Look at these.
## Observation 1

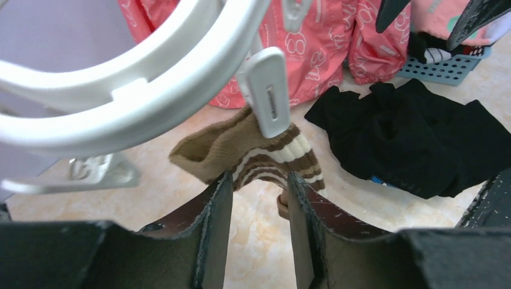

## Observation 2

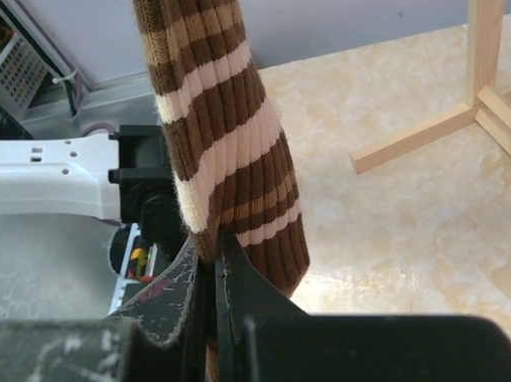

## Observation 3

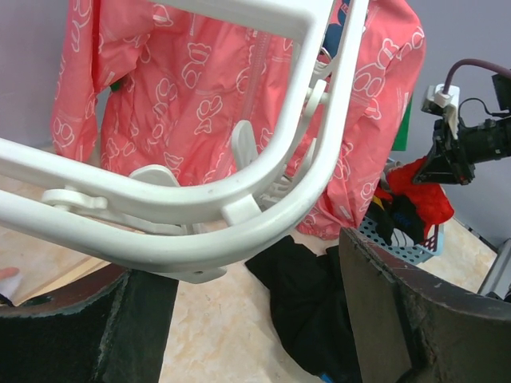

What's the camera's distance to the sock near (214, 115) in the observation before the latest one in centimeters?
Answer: 12.2
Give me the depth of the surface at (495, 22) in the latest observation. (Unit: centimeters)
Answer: 65.5
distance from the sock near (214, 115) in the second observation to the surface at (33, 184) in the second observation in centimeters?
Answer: 27.0
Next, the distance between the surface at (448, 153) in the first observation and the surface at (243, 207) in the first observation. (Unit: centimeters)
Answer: 33.2
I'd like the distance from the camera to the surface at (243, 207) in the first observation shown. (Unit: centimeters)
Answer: 48.1
